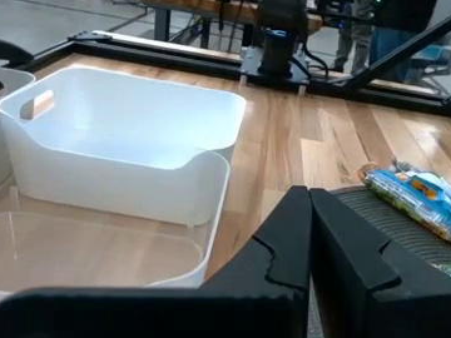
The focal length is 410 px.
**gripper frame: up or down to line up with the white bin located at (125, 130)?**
down

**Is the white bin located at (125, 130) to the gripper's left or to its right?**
left

